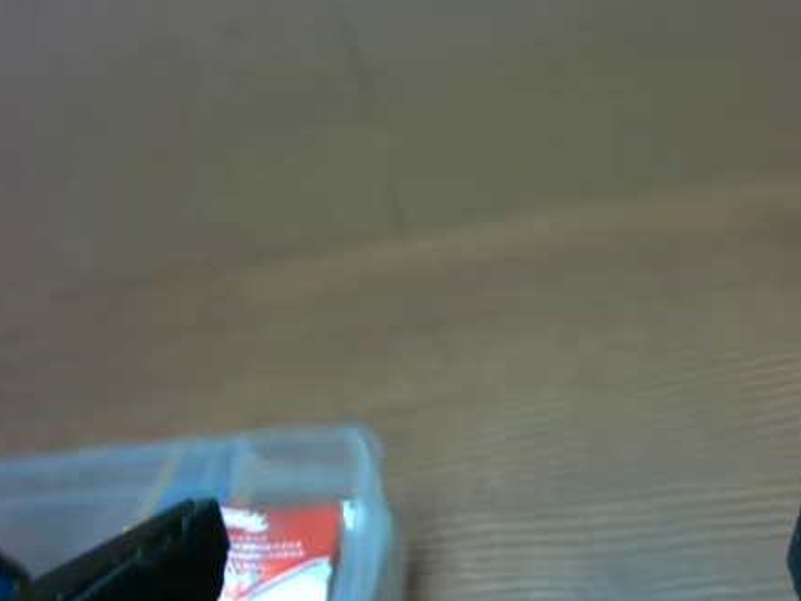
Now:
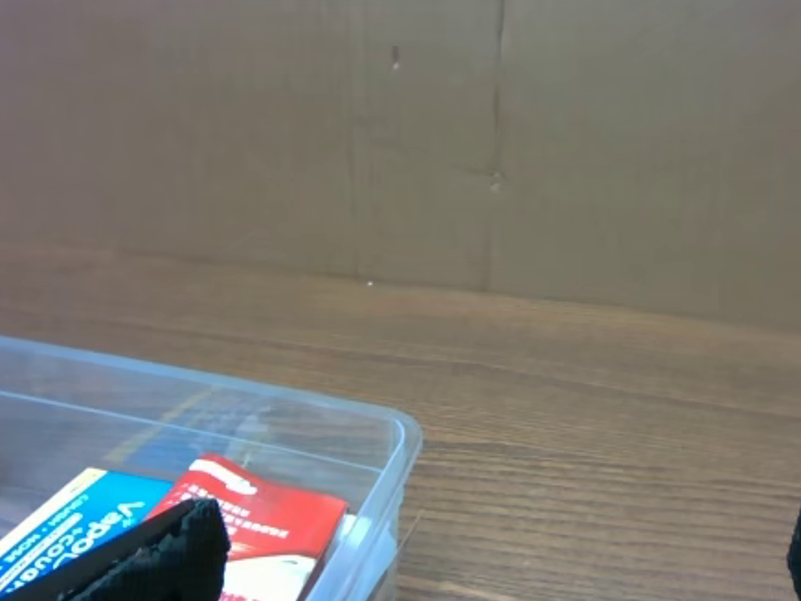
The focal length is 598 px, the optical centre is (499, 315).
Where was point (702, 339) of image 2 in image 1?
[610, 221]
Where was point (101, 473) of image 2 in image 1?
hidden
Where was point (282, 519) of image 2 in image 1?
[293, 533]
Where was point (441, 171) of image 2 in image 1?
[325, 138]
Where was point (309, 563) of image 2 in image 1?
[327, 561]
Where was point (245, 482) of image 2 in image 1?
[252, 514]
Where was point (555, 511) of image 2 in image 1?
[511, 433]
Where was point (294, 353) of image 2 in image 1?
[256, 357]
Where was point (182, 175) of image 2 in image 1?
[81, 215]
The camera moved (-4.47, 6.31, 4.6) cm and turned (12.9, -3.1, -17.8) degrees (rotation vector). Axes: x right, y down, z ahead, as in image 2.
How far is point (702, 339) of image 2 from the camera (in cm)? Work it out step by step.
In image 1: (610, 221)
Lens distortion: small
Without the rotation = (610, 221) rotated by (-12.9, 3.1, 17.8) degrees = (646, 398)
Parallax in y = 398 - 339 = 59 px
Pixels from centre = 398 - 315 = 83 px
Depth = (focal length · move down - pixels from centre · move ahead) / parallax = (598 · 6.31 - 83 · 4.6) / 59 = (3773.38 - 381.8) / 59 = 3391.58 / 59 = 57.5 cm
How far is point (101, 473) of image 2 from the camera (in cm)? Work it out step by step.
In image 1: hidden, so can't triangulate
Depth by eye ≈ 31.9 cm
